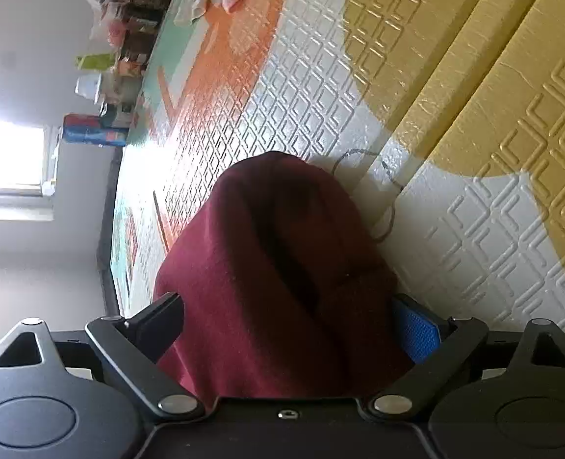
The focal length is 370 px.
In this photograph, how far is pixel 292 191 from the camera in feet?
0.555

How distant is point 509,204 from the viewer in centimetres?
11.1

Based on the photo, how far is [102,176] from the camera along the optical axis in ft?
5.183

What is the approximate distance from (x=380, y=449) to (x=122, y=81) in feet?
2.606

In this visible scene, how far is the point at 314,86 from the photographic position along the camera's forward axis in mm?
199

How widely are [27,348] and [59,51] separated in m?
1.441

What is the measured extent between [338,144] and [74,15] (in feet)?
4.379

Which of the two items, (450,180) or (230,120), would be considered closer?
(450,180)

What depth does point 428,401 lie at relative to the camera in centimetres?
5.7

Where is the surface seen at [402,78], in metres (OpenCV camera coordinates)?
(0.053, -0.067, 0.148)

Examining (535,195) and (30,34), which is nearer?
(535,195)

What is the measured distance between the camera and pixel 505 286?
112 mm

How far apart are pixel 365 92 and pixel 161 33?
556mm

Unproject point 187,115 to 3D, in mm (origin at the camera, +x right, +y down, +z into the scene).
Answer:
(-104, -123, 377)

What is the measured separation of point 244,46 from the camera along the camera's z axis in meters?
0.271

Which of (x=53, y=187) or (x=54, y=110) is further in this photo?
(x=53, y=187)

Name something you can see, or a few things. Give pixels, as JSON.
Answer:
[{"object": "thin dark thread", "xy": [386, 167]}]

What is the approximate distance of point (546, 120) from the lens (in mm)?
97
